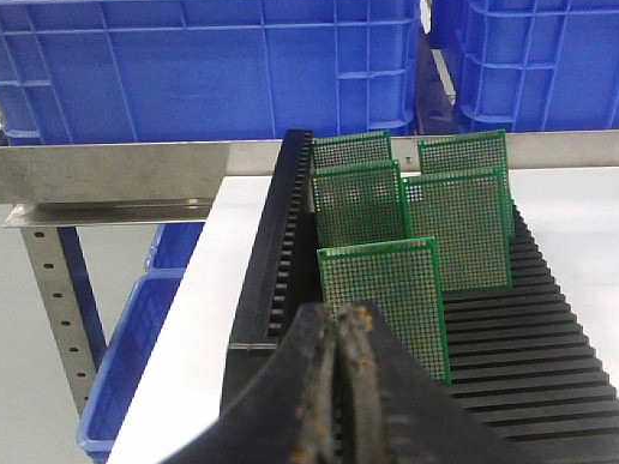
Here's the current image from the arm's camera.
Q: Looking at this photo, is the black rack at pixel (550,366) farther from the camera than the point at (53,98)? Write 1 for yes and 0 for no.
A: 0
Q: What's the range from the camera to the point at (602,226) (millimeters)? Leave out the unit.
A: 483
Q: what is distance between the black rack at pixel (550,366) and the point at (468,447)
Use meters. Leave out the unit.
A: 0.257
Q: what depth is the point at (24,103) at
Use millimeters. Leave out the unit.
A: 578
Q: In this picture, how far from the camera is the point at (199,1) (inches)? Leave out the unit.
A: 19.9
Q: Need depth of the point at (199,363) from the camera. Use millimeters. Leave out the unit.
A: 372
